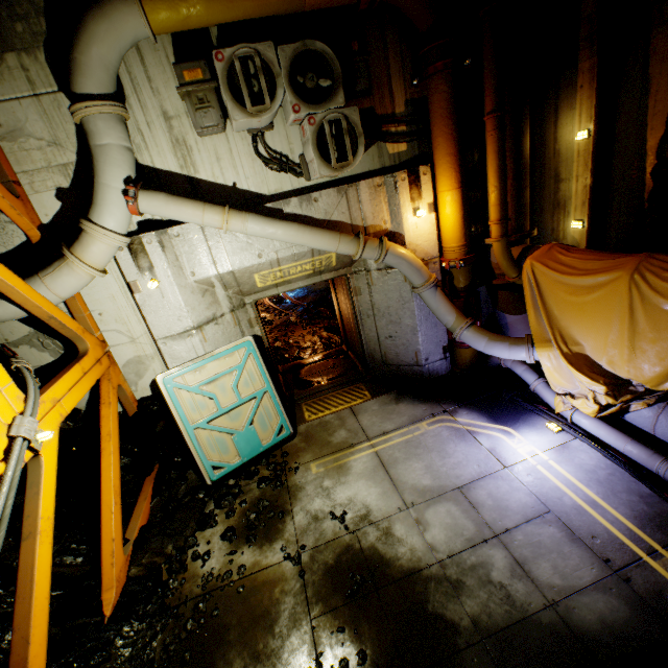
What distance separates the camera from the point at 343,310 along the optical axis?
8039 millimetres

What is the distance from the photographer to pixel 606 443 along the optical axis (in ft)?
14.9

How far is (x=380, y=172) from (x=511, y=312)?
11.5ft

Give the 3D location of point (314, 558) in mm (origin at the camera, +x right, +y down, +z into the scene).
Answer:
(-237, 2757, 4094)

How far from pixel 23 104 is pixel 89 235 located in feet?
6.25

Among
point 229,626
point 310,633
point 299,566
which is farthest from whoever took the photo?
point 299,566

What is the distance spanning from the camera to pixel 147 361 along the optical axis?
587cm

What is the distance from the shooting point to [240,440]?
5605 mm

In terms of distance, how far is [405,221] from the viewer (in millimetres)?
5789

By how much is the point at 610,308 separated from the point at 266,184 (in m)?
5.21

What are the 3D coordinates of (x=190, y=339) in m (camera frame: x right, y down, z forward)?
(-2.37, 0.09, 5.52)

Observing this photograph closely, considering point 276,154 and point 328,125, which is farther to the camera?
point 276,154

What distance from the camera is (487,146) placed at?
16.6ft

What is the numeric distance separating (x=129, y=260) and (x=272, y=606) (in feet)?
16.0

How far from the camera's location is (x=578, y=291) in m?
4.61

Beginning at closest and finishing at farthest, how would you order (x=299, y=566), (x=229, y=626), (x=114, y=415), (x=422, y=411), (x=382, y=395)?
(x=229, y=626), (x=299, y=566), (x=114, y=415), (x=422, y=411), (x=382, y=395)

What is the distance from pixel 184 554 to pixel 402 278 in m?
5.45

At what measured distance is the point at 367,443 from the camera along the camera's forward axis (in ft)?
18.7

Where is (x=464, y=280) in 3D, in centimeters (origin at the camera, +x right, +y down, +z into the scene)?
(243, -100, 618)

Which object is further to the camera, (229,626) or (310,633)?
(229,626)

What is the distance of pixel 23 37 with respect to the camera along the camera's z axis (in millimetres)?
4195

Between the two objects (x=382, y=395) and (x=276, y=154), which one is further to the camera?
(x=382, y=395)

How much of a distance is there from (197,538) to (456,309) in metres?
5.44
